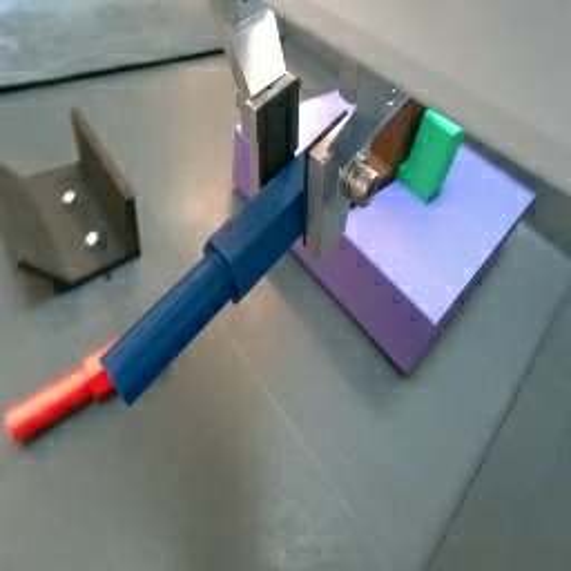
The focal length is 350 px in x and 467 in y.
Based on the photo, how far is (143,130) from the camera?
0.41m

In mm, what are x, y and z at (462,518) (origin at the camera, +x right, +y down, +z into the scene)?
(117, 112, 219)

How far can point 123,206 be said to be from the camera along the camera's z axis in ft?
0.91

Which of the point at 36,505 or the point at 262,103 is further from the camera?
the point at 36,505

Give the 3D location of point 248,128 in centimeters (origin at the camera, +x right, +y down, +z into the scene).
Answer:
(-1.3, -4.8, 14.3)

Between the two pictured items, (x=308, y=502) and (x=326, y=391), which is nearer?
(x=308, y=502)

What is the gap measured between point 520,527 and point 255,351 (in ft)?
0.62

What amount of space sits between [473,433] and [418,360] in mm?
58

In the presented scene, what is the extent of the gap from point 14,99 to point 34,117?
3.9 centimetres

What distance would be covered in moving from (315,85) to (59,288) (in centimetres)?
44.8

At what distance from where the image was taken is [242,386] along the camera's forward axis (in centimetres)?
25.6

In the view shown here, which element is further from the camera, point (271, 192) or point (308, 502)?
point (308, 502)

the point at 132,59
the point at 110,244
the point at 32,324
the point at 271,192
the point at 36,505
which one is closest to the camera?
the point at 271,192

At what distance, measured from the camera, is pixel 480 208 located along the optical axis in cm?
34.2

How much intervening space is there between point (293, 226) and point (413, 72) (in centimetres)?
8.5

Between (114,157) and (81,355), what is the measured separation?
0.20 m

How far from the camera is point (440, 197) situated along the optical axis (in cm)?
34.0

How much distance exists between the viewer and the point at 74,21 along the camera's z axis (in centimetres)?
44.4

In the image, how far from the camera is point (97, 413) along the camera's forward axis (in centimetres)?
22.7

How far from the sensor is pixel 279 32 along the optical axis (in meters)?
0.64

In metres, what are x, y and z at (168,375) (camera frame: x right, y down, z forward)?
(-0.080, 0.049, 0.250)

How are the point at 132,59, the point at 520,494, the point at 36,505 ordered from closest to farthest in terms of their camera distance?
the point at 36,505, the point at 520,494, the point at 132,59

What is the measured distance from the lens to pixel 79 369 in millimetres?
224
